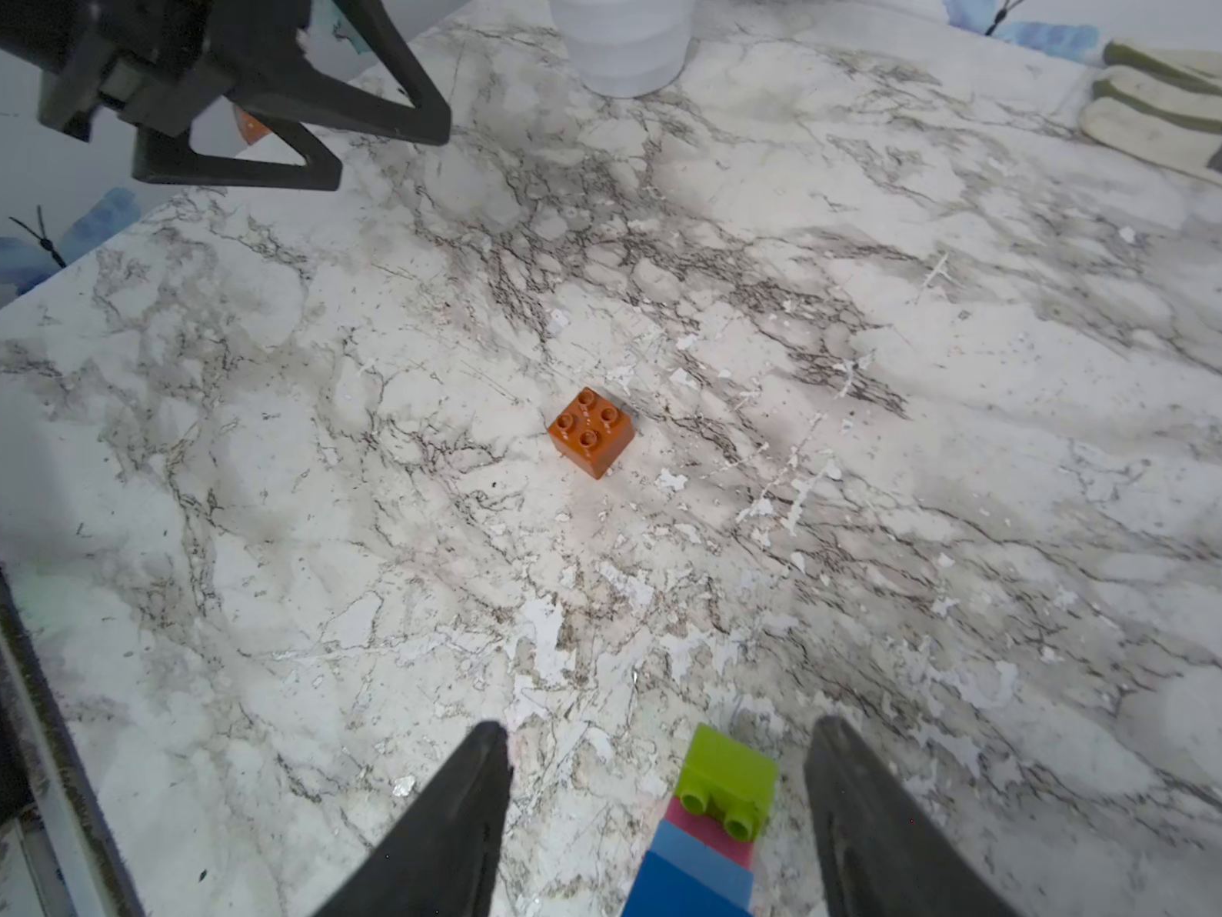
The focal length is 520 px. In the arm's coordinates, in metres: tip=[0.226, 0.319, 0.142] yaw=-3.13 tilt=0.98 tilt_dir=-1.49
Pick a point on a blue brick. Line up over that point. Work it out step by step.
Blue brick: at (680, 892)
Spot straight below the gripper: (676, 763)
Gap right in the picture ≈ 0.003 m
Gap up in the picture ≈ -0.029 m
Picture right, in the arm's axes = (cos(yaw), sin(yaw)) = (cos(-3.13), sin(-3.13)) = (-1.000, -0.012)
Picture up, in the arm's axes = (-sin(yaw), cos(yaw)) = (0.012, -1.000)
Move = gap right * picture right + gap up * picture up = 0.003 * (-1.000, -0.012) + (-0.029) * (0.012, -1.000) = (-0.003, 0.029) m
Goal = tip + move = (0.226, 0.319) + (-0.003, 0.029) = (0.223, 0.348) m
Length of the move = sqrt((-0.003)^2 + 0.029^2) = 0.029 m
Lined up before moving (within 0.02 m)? 0.029 >= 0.02, so no
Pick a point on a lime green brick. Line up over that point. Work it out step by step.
Lime green brick: at (727, 780)
Spot straight below the gripper: (676, 763)
Gap right in the picture ≈ 0.018 m
Gap up in the picture ≈ -0.005 m
Picture right, in the arm's axes = (cos(yaw), sin(yaw)) = (cos(-3.13), sin(-3.13)) = (-1.000, -0.012)
Picture up, in the arm's axes = (-sin(yaw), cos(yaw)) = (0.012, -1.000)
Move = gap right * picture right + gap up * picture up = 0.018 * (-1.000, -0.012) + (-0.005) * (0.012, -1.000) = (-0.018, 0.005) m
Goal = tip + move = (0.226, 0.319) + (-0.018, 0.005) = (0.208, 0.324) m
Length of the move = sqrt((-0.018)^2 + 0.005^2) = 0.019 m
Lined up before moving (within 0.02 m)? 0.019 < 0.02, so yes
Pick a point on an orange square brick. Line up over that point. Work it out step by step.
Orange square brick: at (593, 431)
Spot straight below the gripper: (676, 763)
Gap right in the picture ≈ -0.039 m
Gap up in the picture ≈ 0.135 m
Picture right, in the arm's axes = (cos(yaw), sin(yaw)) = (cos(-3.13), sin(-3.13)) = (-1.000, -0.012)
Picture up, in the arm's axes = (-sin(yaw), cos(yaw)) = (0.012, -1.000)
Move = gap right * picture right + gap up * picture up = -0.039 * (-1.000, -0.012) + 0.135 * (0.012, -1.000) = (0.041, -0.135) m
Goal = tip + move = (0.226, 0.319) + (0.041, -0.135) = (0.267, 0.184) m
Length of the move = sqrt(0.041^2 + (-0.135)^2) = 0.141 m
Lined up before moving (within 0.02 m)? 0.141 >= 0.02, so no
